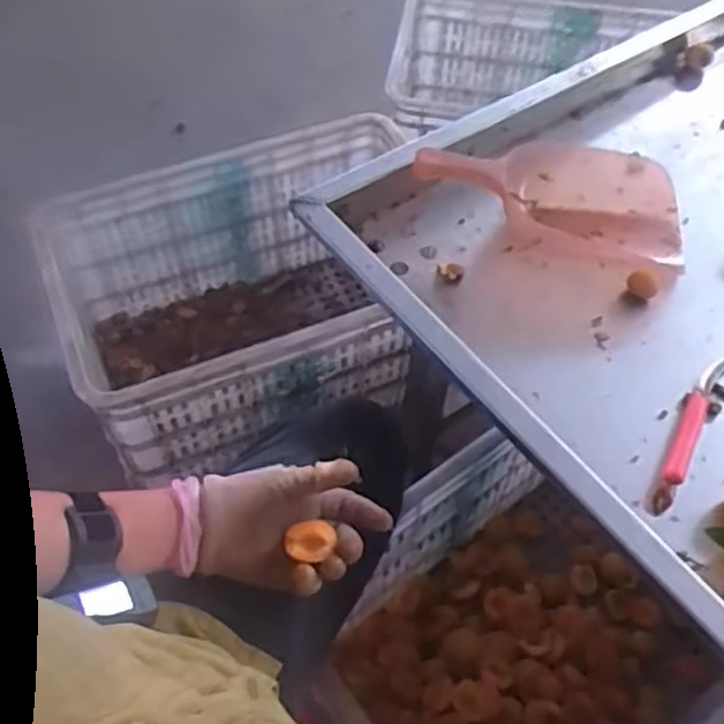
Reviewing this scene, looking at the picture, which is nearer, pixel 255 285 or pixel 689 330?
pixel 689 330

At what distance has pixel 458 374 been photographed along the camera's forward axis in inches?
26.28

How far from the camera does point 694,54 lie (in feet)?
3.396

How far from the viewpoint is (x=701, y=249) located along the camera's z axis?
0.848 metres

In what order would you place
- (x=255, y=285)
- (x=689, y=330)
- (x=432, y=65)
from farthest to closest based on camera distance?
(x=432, y=65)
(x=255, y=285)
(x=689, y=330)

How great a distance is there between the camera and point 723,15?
1051 mm

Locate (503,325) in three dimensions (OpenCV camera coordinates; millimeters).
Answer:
(149, -38, 812)

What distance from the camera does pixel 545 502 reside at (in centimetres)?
109.5

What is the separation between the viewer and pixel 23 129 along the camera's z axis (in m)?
1.704

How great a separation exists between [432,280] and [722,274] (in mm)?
316

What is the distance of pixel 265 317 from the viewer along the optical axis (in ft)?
4.115

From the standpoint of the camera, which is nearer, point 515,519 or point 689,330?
point 689,330

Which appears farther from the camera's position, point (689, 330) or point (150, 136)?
point (150, 136)

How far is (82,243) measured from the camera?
3.623 ft

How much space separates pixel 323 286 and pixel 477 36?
563 mm

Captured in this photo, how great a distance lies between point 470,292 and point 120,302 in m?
0.643

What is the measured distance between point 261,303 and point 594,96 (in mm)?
594

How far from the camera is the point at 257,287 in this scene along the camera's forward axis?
131.2 cm

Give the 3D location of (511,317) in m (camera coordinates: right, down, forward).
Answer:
(0.159, -0.047, 0.817)

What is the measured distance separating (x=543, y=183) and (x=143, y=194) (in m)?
0.568

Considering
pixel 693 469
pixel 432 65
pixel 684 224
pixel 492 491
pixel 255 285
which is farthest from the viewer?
pixel 432 65

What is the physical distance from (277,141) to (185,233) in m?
0.206

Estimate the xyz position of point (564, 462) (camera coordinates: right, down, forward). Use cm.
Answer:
(16.2, 8.1, 61.7)
